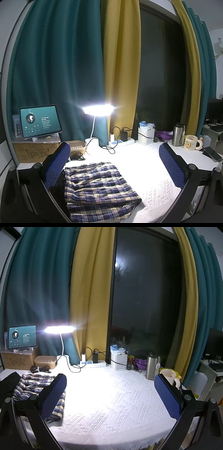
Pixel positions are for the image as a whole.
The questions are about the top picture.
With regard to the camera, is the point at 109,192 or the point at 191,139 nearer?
the point at 109,192

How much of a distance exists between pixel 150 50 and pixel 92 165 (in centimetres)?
104.4

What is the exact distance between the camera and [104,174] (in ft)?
1.24

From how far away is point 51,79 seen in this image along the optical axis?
1.757 ft

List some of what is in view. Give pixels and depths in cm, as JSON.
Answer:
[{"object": "steel flask", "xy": [178, 134], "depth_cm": 60.9}, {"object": "mug", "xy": [190, 142], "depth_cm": 53.3}, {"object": "white basket", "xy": [146, 134], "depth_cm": 70.1}, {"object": "tablet", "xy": [40, 120], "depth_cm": 48.5}, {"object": "cardboard box", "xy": [35, 151], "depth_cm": 41.6}, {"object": "lit desk lamp", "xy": [98, 110], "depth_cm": 51.7}]

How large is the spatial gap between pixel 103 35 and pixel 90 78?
11.38 inches

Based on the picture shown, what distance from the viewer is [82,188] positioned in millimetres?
293

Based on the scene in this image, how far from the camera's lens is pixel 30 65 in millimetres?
457

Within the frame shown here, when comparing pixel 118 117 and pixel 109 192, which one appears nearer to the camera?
pixel 109 192

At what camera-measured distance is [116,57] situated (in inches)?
24.82

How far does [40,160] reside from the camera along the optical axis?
434mm

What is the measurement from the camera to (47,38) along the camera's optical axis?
0.45 metres

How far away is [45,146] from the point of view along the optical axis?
0.44m

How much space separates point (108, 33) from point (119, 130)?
657 mm

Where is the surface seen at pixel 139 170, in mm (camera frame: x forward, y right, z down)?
(447, 135, 289)

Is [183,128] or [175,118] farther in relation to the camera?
[175,118]

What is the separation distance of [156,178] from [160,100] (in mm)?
723

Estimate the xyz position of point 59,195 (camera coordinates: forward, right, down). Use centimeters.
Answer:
(25.6, -19.3, 30.1)
